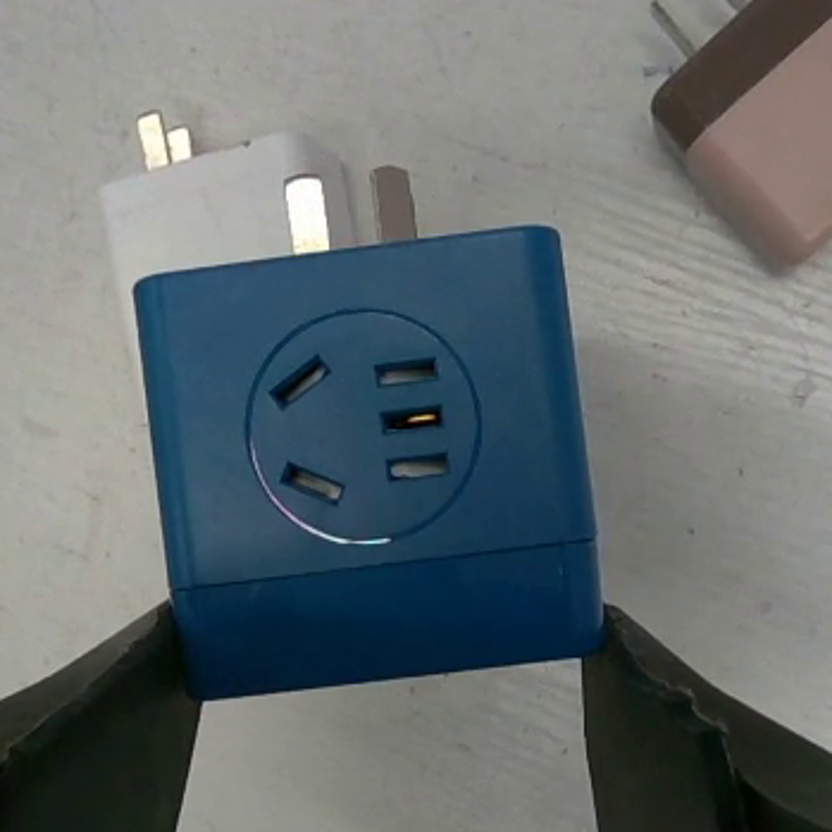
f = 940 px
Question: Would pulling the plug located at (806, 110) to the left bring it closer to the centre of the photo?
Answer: yes

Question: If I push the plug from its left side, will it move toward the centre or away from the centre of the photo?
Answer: away from the centre

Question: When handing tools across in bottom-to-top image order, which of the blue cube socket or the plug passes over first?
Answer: the blue cube socket

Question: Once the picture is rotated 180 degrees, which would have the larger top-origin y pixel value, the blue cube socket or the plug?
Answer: the plug

